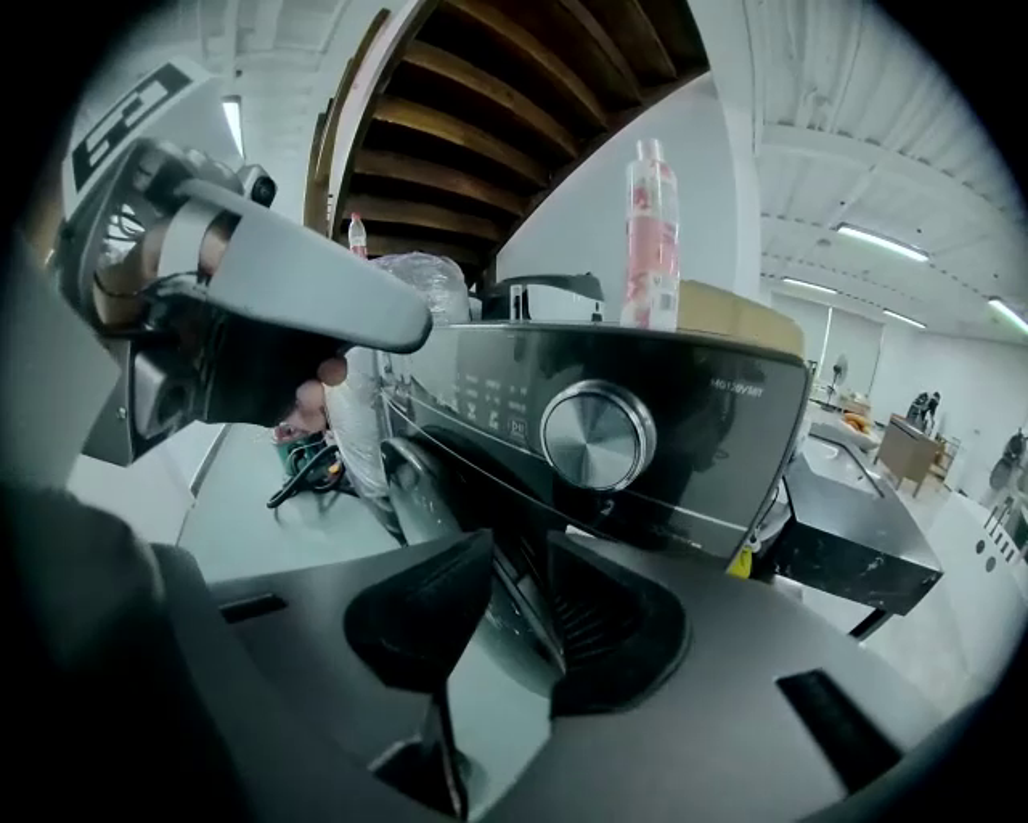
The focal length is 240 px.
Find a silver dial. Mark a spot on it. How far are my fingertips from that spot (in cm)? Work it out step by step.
Where the fingertips would meet: at (503, 527), depth ~ 10.7 cm
Silver dial: at (598, 433), depth ~ 12.7 cm
Ahead = object depth - fingertip depth = 12.7 - 10.7 = 2.0 cm
Right of the fingertips ~ 5.0 cm
Down from the fingertips ~ -4.2 cm
Distance = sqrt(ahead**2 + right**2 + down**2) = sqrt(2.0**2 + 5.0**2 + (-4.2)**2) = 6.8 cm
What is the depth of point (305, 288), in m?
0.05
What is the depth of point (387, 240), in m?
1.28
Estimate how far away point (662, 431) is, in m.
0.12
